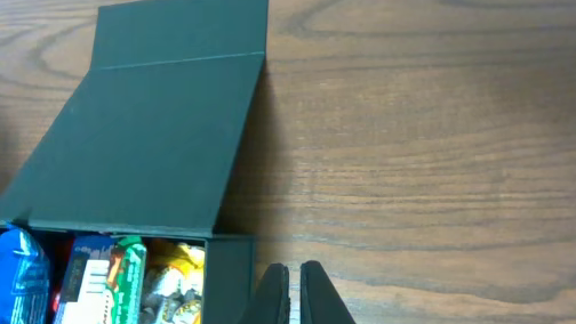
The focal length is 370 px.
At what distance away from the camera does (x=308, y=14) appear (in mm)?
341

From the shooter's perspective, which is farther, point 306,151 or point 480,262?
point 306,151

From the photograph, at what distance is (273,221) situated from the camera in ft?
1.032

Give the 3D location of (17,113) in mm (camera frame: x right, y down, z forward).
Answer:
(-307, -55, 417)

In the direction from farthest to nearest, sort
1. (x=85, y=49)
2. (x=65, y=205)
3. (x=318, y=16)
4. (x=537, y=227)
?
(x=85, y=49) → (x=318, y=16) → (x=65, y=205) → (x=537, y=227)

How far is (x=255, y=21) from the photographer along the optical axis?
355mm

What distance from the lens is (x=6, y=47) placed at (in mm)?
443

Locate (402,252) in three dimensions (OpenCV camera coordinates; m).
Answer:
(0.087, 0.069, 0.283)

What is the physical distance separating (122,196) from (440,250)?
0.240 metres

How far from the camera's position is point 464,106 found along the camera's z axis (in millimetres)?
289

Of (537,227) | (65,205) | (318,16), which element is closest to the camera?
(537,227)

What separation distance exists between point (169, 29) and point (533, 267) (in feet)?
1.254

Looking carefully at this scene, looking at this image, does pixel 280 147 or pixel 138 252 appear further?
pixel 280 147

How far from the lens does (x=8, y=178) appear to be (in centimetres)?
40.4

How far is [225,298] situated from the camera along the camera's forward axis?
0.865 ft

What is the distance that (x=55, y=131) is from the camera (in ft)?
1.119

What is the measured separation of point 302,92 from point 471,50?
0.142 meters

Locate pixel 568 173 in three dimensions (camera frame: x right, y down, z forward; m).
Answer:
(0.200, 0.009, 0.262)

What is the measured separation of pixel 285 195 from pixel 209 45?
0.169 metres

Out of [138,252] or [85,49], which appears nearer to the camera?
[138,252]

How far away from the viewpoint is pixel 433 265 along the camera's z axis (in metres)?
0.275

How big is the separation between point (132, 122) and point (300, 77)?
0.155 meters

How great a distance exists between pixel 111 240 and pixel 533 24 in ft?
1.222
